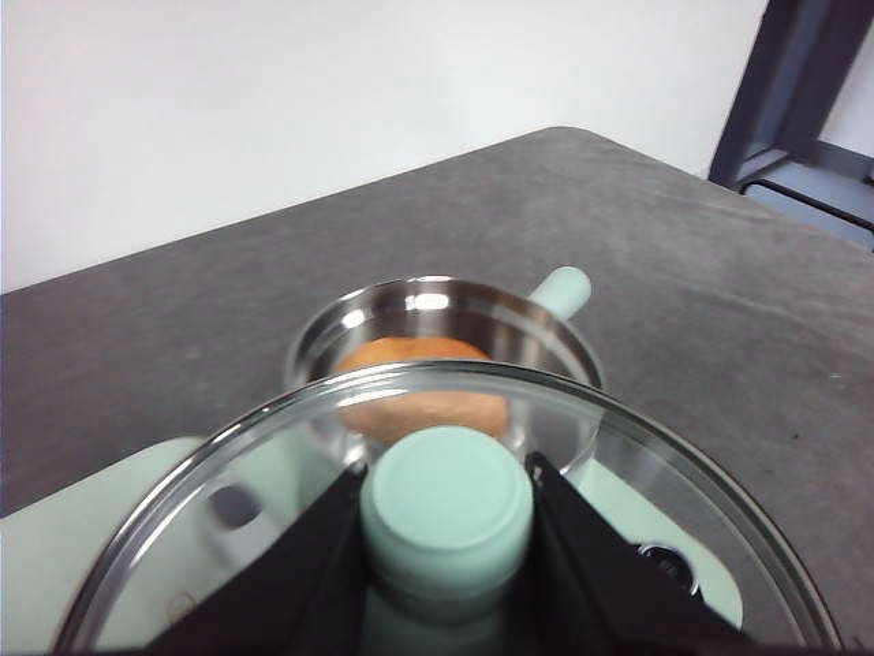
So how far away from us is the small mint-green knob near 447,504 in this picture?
9.3 cm
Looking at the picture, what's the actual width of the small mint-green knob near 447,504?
2.5 cm
